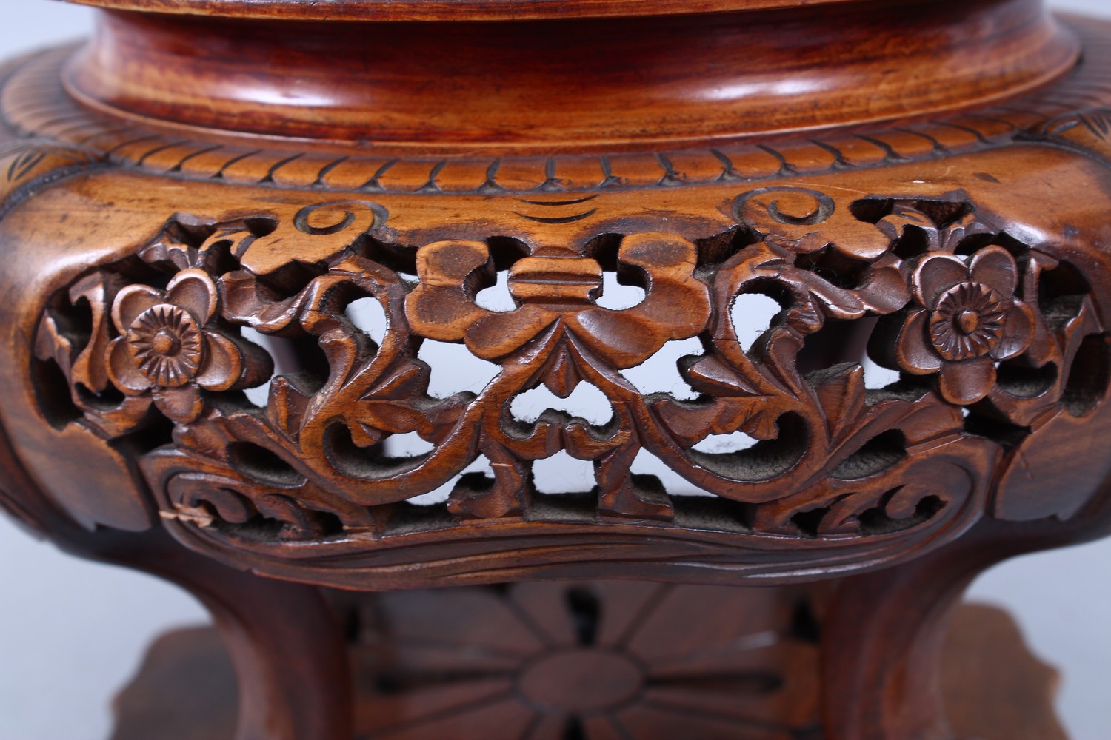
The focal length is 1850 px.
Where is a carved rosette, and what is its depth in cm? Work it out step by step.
Pixel: (963, 322)
Edges: (941, 394), (997, 246)
Span in the image = √((997 - 941)² + (394 - 246)²) = 158 px
Real span ≈ 2.8 cm
Distance from the camera = focal length · real span / span in the image = 1850 · 2.8 / 158 = 32.8 cm
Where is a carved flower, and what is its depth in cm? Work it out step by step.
Pixel: (561, 299)
Edges: (408, 301), (708, 299)
Span in the image = √((708 - 408)² + (301 - 299)²) = 300 px
Real span ≈ 5.1 cm
Distance from the camera = focal length · real span / span in the image = 1850 · 5.1 / 300 = 31.4 cm
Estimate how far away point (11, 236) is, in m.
0.349
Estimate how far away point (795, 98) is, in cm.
34.8
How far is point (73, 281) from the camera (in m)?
0.339
